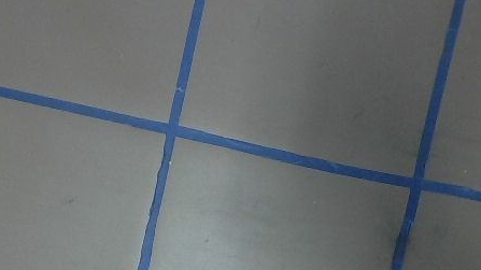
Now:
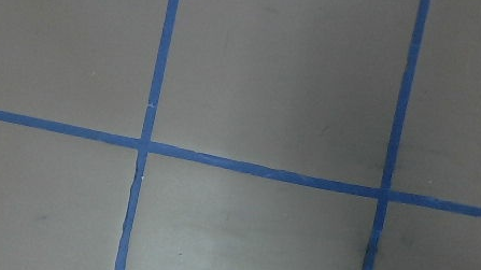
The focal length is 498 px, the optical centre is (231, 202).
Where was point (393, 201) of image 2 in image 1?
[426, 191]
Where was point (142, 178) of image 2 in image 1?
[170, 163]
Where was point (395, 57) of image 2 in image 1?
[432, 42]
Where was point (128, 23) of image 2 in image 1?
[158, 4]
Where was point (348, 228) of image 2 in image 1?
[378, 217]
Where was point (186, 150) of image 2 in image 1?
[215, 135]
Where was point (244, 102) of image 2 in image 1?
[275, 87]
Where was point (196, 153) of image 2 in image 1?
[225, 138]
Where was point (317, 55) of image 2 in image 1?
[351, 39]
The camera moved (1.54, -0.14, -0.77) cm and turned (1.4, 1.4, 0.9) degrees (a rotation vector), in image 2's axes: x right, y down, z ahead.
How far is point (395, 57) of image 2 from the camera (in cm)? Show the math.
In image 1: (432, 42)
Lens distortion: small
Corrected for the turn = (432, 42) rotated by (-1.4, -1.4, -0.9) degrees = (414, 54)
Parallax in x = 414 − 395 = 19 px
Pixels from centre = 414 − 231 = 183 px
Depth = (focal length × move right − pixels from centre × move ahead) ÷ parallax = (498 × 1.54 − 183 × (-0.77)) ÷ 19 = (766.92 − (-140.91)) ÷ 19 = 907.83 ÷ 19 = 47.8 cm
